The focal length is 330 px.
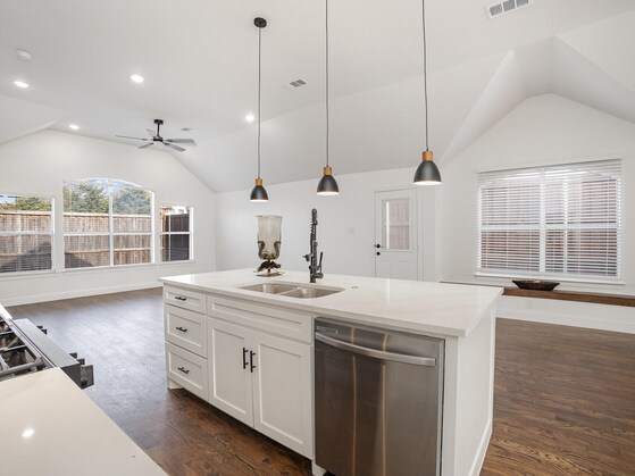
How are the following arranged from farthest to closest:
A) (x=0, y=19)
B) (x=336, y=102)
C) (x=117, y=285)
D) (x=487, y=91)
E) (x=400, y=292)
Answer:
(x=117, y=285)
(x=336, y=102)
(x=487, y=91)
(x=0, y=19)
(x=400, y=292)

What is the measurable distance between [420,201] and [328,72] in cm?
260

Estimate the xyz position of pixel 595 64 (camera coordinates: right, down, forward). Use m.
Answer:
(2.82, -1.76, 3.23)

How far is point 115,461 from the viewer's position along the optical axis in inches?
22.0

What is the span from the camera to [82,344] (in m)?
3.81

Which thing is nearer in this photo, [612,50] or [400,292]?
[400,292]

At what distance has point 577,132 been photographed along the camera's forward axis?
14.6 ft

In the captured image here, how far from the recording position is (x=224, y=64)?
3.77 meters

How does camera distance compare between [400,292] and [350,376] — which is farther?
[400,292]

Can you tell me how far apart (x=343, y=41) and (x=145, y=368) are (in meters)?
3.75

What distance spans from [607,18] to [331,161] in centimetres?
406

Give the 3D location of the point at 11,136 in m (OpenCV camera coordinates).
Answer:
(-4.81, -1.60, 5.27)

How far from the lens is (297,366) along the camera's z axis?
1.76 m

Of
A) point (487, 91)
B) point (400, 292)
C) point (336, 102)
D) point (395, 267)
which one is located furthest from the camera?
point (395, 267)

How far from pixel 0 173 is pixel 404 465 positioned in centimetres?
747

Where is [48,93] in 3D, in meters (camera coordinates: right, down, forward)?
(-3.77, -2.03, 4.68)

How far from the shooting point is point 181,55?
3.60 m

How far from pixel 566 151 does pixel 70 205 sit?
8.66 metres

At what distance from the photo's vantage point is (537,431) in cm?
211

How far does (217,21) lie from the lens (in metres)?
3.00

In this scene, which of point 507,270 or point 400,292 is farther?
point 507,270

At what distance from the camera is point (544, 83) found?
4.25m

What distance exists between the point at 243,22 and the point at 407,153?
3.18 m
